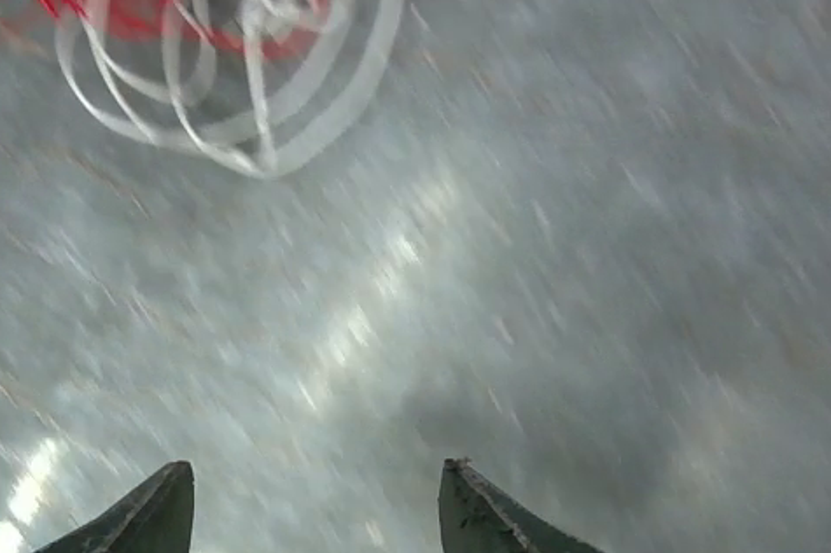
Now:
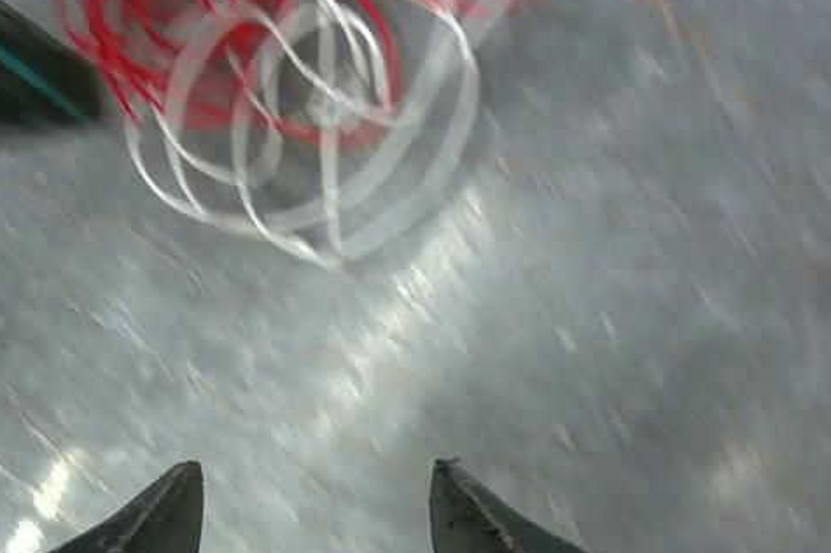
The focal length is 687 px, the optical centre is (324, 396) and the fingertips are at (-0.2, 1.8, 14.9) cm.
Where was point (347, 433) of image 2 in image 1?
[290, 345]
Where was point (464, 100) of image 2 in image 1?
out of view
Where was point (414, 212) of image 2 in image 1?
[347, 115]
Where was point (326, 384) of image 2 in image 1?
[268, 297]
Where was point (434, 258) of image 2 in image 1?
[369, 160]
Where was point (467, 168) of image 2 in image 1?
[397, 68]
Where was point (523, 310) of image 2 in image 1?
[458, 206]
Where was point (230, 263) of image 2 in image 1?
[170, 184]
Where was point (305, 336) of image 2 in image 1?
[247, 252]
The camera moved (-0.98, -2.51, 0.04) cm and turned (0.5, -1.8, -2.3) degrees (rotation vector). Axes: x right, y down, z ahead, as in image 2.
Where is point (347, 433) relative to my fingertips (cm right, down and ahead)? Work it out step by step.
Match in image 1: (290, 345)
Lens distortion: small
With the camera's turn undone = (290, 345) rotated by (-0.5, 1.8, 2.3) degrees = (314, 350)
Shift in y = 350 - 433 = -83 px
Pixels from centre = 350 - 396 = -46 px
Depth = (focal length · move down - pixels from centre · move ahead) / shift = (687 · (-2.51) - (-46) · 0.04) / (-83) = (-1724.37 - (-1.84)) / (-83) = -1722.53 / (-83) = 20.8 cm
Right of the camera = (x - centre x) · depth / focal length = (347 - 324) · 20.8 / 687 = 0.7 cm
Down from the camera = (y - centre y) · depth / focal length = (433 - 396) · 20.8 / 687 = 1.1 cm
Offset = (right, down, depth) - fingertips = (0.7, 1.1, 20.8) - (-0.2, 1.8, 14.9) = (0.9, -0.7, 5.9) cm
Between the fingers? no
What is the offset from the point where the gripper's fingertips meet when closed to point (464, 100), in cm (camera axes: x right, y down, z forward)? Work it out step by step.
Match in image 1: out of view, so can't triangulate
Depth ≈ 18.5 cm
Right of the camera = (x - centre x) · depth / focal length = (464 - 324) · 18.5 / 687 = 3.8 cm
Down from the camera = (y - centre y) · depth / focal length = (100 - 396) · 18.5 / 687 = -8.0 cm
Offset = (right, down, depth) - fingertips = (3.8, -8.0, 18.5) - (-0.2, 1.8, 14.9) = (4.0, -9.8, 3.6) cm
Between the fingers? no
